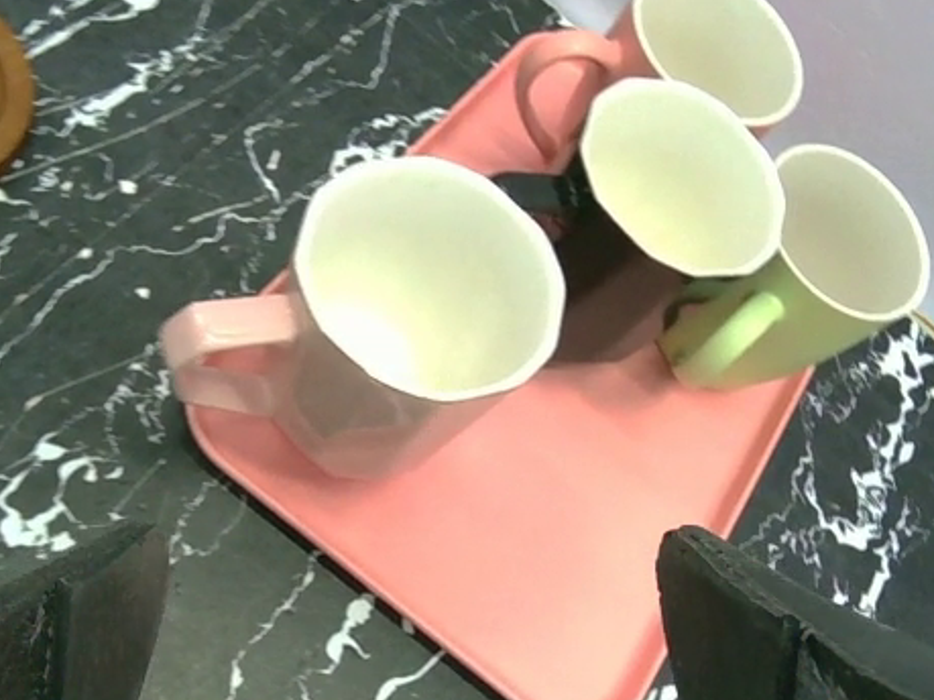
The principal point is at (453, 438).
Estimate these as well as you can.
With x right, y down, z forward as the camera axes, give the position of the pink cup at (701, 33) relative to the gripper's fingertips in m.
(0.115, -0.192, 0.229)
